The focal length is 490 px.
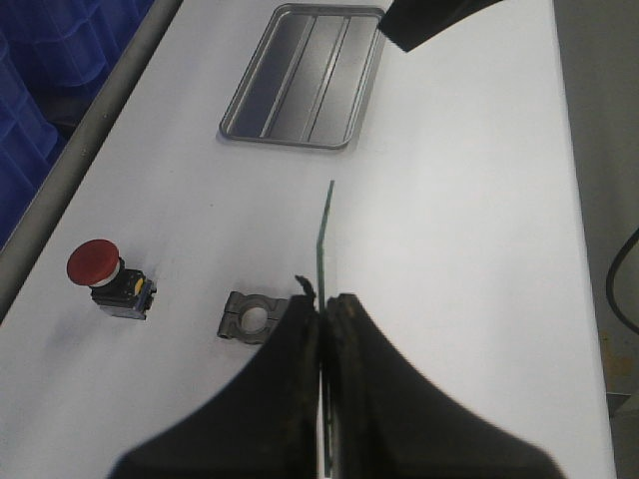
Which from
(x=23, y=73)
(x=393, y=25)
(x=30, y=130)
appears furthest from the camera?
(x=23, y=73)

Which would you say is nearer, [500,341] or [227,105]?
[500,341]

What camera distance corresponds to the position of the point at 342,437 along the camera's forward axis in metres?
0.087

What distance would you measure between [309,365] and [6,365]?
0.420 metres

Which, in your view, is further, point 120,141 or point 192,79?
point 192,79

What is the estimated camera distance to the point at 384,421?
2.60 inches

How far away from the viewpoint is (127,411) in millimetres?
376

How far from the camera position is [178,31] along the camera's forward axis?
653 mm

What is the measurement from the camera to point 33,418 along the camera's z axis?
1.255 feet

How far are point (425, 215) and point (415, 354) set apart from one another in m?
0.129

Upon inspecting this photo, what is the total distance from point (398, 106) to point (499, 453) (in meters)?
0.493

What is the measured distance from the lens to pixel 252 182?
0.491 meters

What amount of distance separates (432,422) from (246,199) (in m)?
0.425

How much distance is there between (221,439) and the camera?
61 mm

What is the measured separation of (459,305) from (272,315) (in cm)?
15.0

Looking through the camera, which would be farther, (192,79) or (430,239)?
(192,79)

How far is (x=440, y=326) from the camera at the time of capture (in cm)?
38.2

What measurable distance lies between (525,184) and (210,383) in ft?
1.055

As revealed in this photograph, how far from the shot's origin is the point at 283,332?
0.344ft

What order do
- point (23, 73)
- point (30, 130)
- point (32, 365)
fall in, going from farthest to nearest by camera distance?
1. point (23, 73)
2. point (30, 130)
3. point (32, 365)

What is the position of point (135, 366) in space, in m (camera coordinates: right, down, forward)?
(-0.149, 0.120, 0.396)

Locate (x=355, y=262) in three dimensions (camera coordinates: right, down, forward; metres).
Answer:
(0.031, 0.039, 0.424)

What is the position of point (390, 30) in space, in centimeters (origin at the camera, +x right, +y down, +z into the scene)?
(3.2, -8.5, 22.4)
